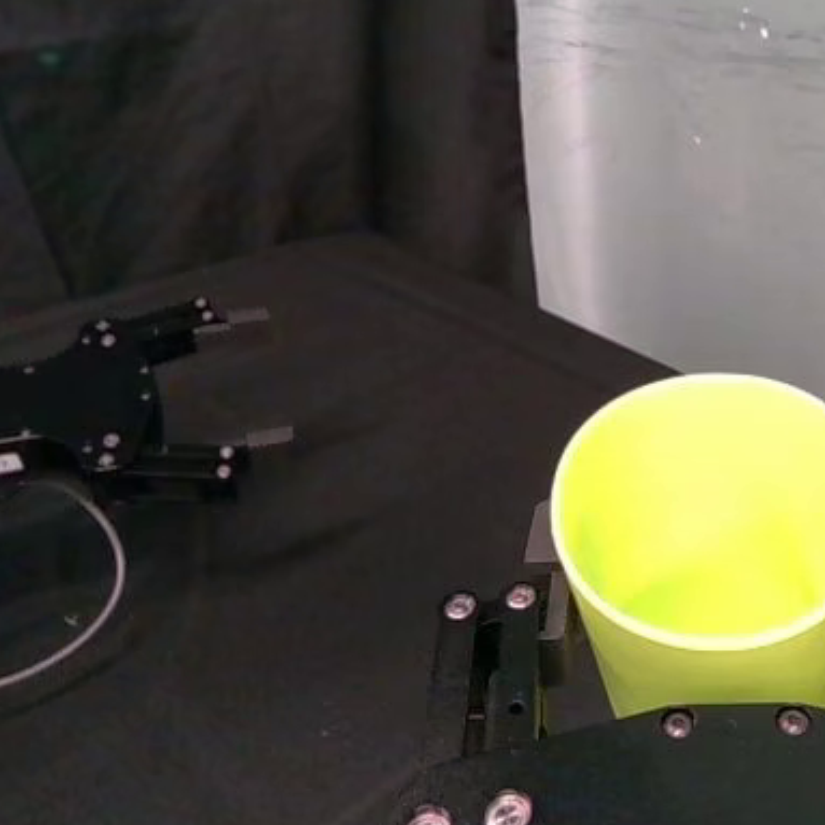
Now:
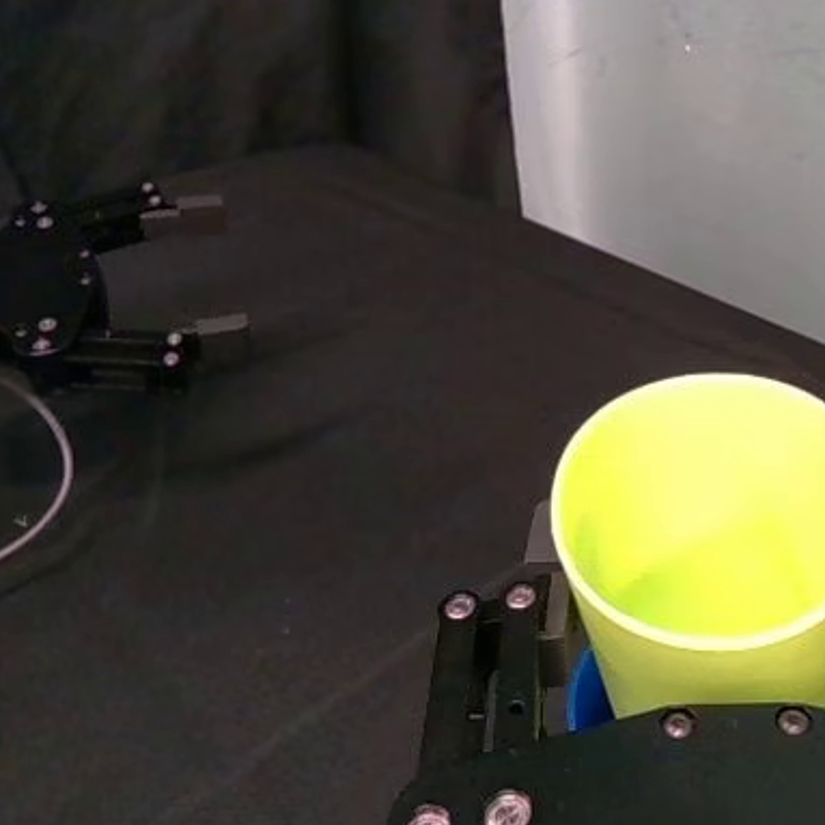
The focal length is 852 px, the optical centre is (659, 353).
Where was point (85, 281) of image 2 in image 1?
[144, 397]
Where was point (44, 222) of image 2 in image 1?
[107, 340]
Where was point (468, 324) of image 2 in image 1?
[491, 419]
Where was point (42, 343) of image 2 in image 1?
[106, 459]
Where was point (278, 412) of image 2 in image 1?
[312, 509]
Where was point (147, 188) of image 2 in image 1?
[200, 304]
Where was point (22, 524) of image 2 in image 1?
[74, 624]
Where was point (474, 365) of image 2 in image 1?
[498, 461]
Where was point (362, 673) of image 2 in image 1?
[398, 774]
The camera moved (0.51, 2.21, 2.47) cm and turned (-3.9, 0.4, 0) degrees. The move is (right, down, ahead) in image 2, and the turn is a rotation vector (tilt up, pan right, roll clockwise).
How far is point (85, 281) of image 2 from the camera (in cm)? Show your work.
Match in image 1: (144, 397)
Lens distortion: small
With the camera's turn undone = (144, 397) rotated by (3.9, -0.4, 0) degrees = (136, 339)
Shift in y = 339 - 281 = 58 px
Pixels from centre = 339 - 353 = -14 px
Depth = (focal length * move down - pixels from centre * move ahead) / shift = (852 * 2.21 - (-14) * 2.47) / 58 = (1882.92 - (-34.58)) / 58 = 1917.5 / 58 = 33.1 cm
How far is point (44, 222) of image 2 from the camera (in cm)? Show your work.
Match in image 1: (107, 340)
Lens distortion: too large to triangulate
Estimated depth ~ 34.2 cm
